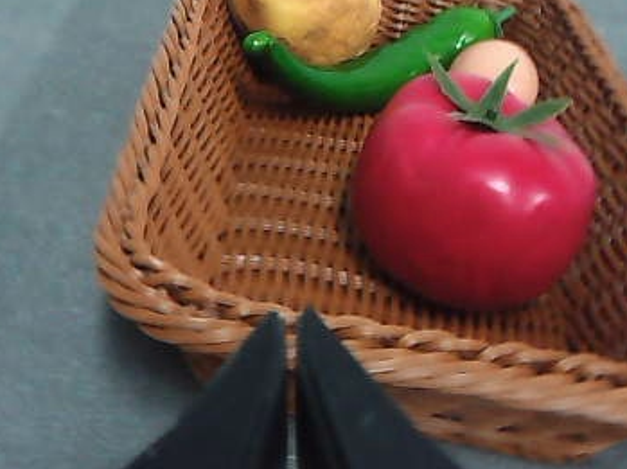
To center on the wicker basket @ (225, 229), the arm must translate left.
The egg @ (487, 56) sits 283 mm from the gripper's fingertips.
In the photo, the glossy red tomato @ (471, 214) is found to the right of the gripper.
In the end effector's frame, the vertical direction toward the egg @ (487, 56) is down.
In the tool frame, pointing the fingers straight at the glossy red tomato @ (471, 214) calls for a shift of 54 mm to the right and 38 mm down.
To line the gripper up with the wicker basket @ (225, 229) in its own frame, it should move 26 mm to the left and 67 mm down.
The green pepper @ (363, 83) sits 258 mm from the gripper's fingertips.
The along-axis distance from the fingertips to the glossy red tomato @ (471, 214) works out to 121 mm.
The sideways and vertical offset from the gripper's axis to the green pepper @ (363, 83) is 32 mm to the right and 36 mm down.
